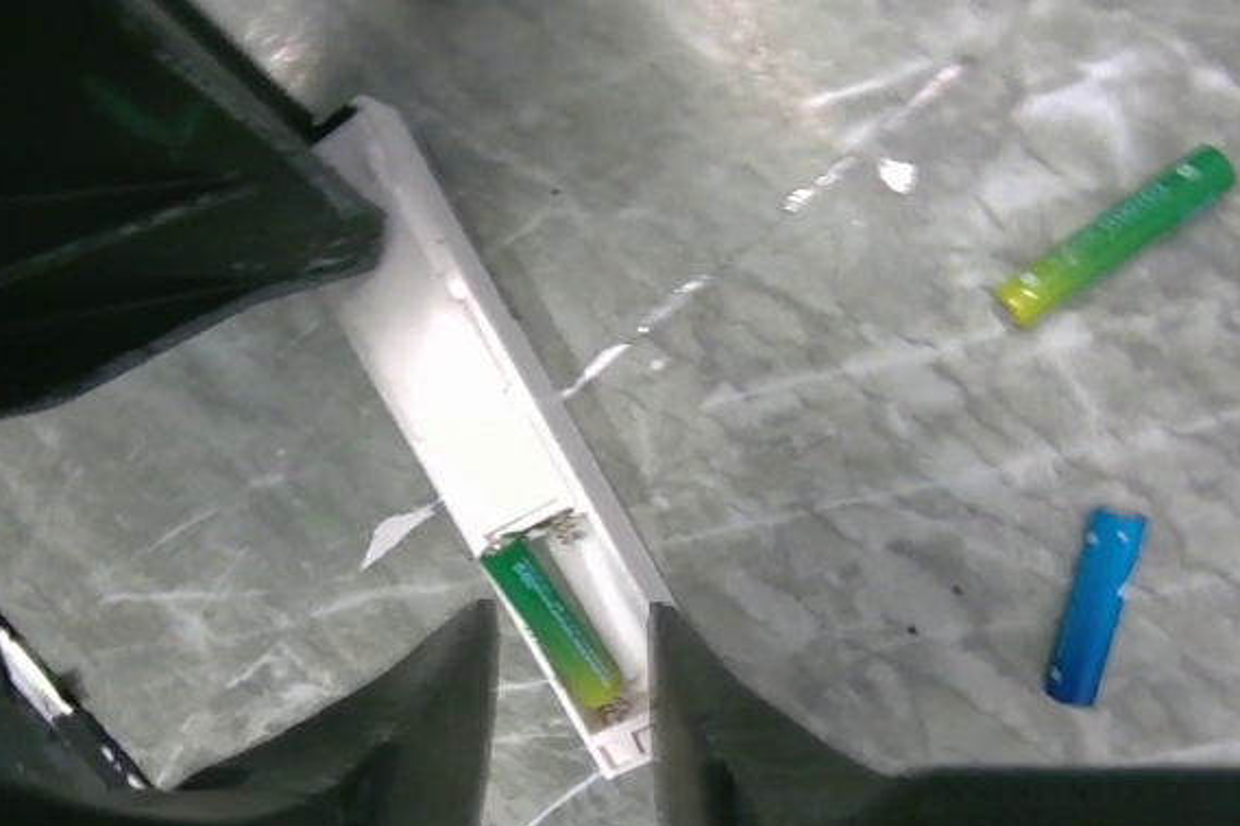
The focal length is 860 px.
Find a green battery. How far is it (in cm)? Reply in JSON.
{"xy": [1197, 179], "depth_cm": 15.4}
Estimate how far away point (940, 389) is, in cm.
18.0
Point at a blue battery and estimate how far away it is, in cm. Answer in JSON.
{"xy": [1114, 539], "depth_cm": 17.2}
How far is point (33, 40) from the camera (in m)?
0.10
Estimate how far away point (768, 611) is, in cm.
20.0
